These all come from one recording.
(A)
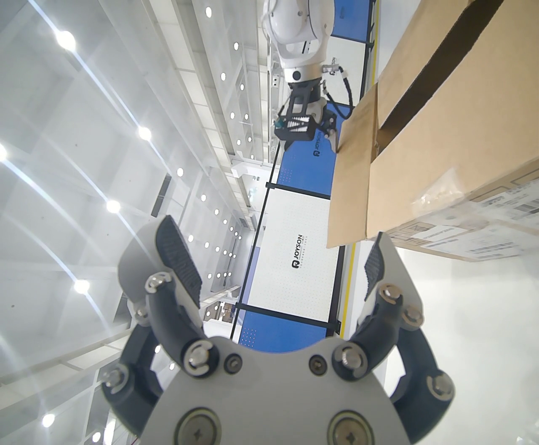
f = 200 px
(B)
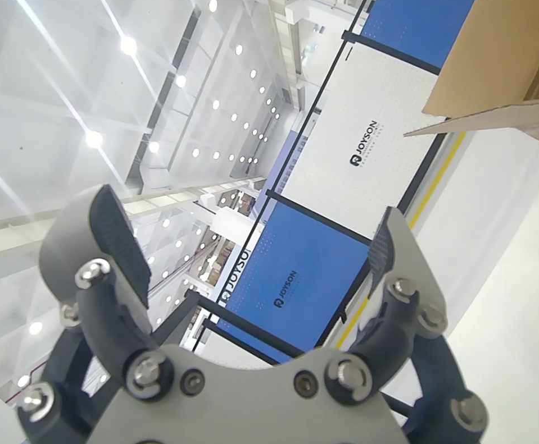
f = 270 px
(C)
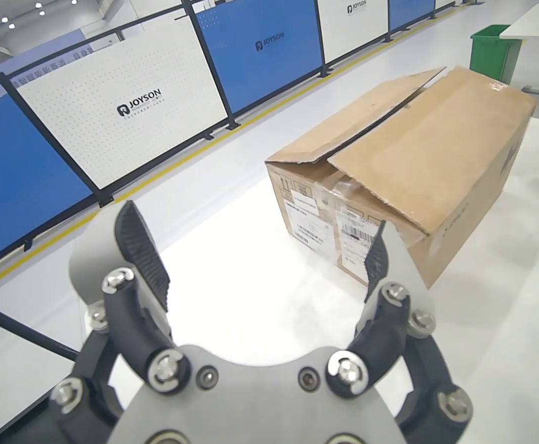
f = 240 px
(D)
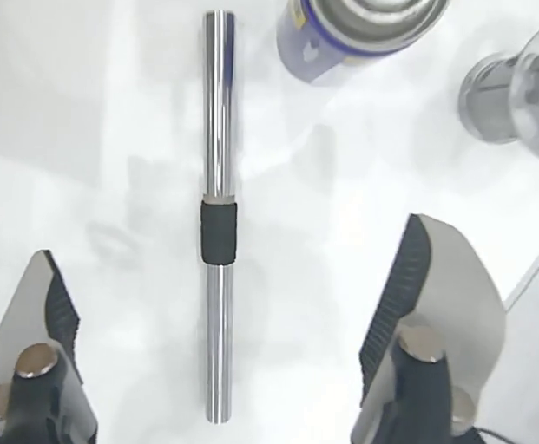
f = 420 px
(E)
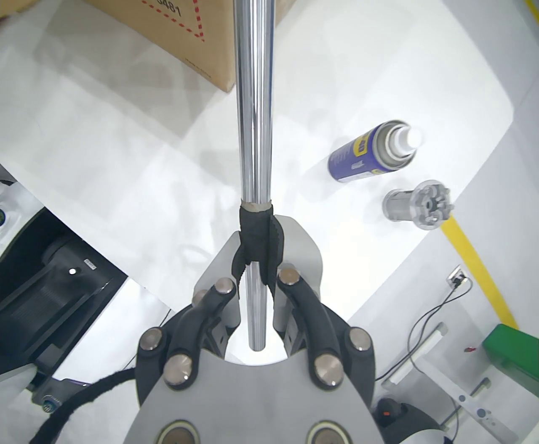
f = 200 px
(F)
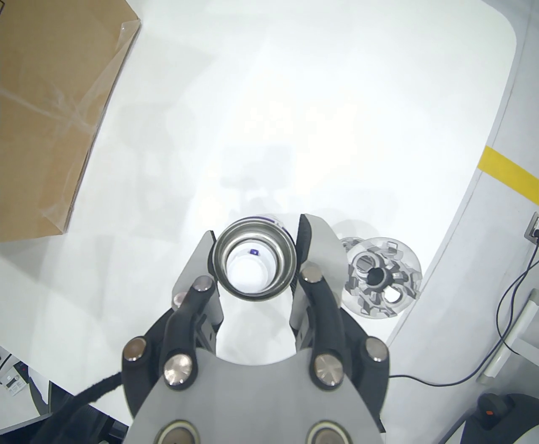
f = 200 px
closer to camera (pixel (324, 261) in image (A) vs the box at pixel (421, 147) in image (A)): the box at pixel (421, 147) in image (A)
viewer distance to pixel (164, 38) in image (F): 0.18 metres
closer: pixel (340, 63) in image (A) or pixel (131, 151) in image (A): pixel (340, 63) in image (A)
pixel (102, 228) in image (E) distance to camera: 0.25 metres
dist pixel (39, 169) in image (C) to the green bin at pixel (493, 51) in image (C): 3.27 metres
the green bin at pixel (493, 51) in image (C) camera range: 1.36 metres
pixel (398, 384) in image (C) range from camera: 0.27 metres
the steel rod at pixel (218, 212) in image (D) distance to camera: 0.21 metres
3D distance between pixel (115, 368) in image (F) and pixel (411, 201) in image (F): 0.36 metres
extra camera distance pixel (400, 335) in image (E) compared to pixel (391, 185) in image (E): 0.73 metres
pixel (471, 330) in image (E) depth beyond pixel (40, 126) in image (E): 0.86 metres
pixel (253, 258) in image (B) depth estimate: 2.51 metres
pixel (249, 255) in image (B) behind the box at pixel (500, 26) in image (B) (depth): 2.19 metres
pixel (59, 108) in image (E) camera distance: 0.23 metres
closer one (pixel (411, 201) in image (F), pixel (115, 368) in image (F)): pixel (411, 201) in image (F)
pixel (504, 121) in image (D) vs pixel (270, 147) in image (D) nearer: pixel (504, 121) in image (D)
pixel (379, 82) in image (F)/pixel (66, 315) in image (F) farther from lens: pixel (66, 315) in image (F)
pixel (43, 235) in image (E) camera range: 0.54 metres
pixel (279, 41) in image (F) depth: 0.17 metres
